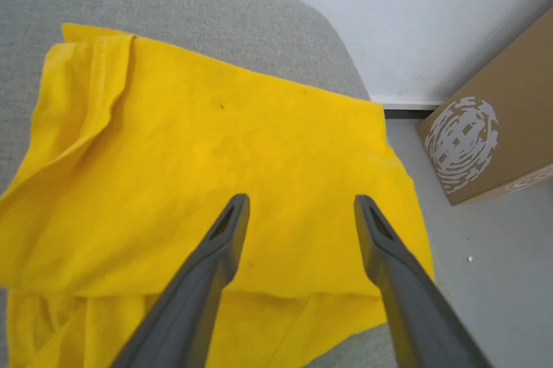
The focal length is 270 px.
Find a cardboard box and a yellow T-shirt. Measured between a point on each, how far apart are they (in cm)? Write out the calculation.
Cardboard box: at (548, 95), depth ≈ 48.2 cm
Yellow T-shirt: at (198, 151), depth ≈ 13.6 cm
Difference in the image plane ≈ 51.6 cm
Depth difference = 48.2 − 13.6 = 34.6 cm
Total distance = √(difference in the image plane² + depth difference²) = √(51.6² + 34.6²) = 62.1 cm
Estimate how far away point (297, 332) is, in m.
0.133
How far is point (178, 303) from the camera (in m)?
0.064
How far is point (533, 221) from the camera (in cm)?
76.0
